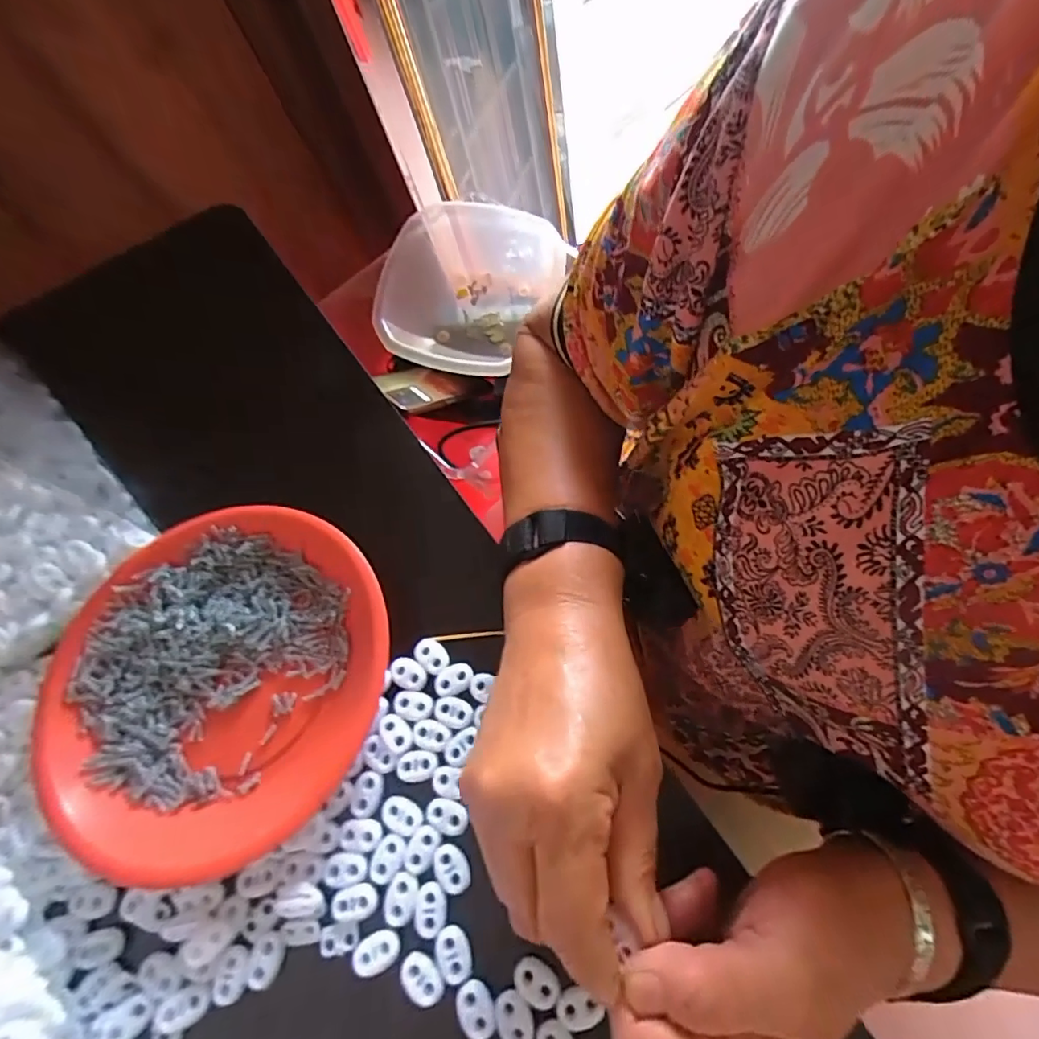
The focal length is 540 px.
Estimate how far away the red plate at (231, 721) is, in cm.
31.3
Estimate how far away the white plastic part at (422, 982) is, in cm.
26.0
